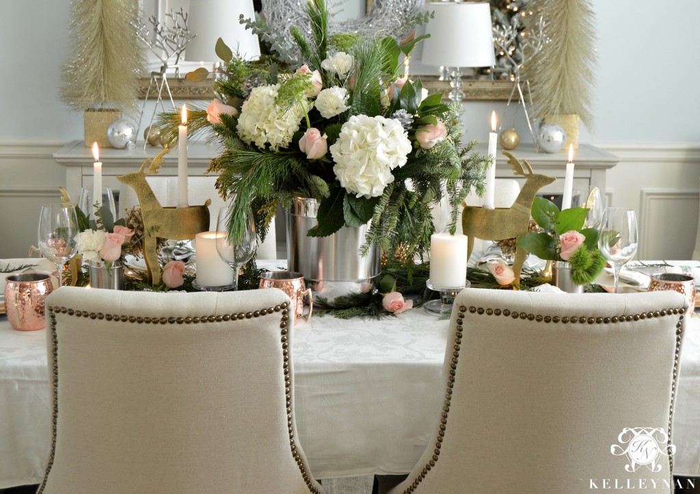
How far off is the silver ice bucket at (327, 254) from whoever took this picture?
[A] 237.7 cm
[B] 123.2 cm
A

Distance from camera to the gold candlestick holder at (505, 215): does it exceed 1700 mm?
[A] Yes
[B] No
A

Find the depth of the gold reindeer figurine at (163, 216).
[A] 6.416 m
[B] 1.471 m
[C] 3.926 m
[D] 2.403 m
D

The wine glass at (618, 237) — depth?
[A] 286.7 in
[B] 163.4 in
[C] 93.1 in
C

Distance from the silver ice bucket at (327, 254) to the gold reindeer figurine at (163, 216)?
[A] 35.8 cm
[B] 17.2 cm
A

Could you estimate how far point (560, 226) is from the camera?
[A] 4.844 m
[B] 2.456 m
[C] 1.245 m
B

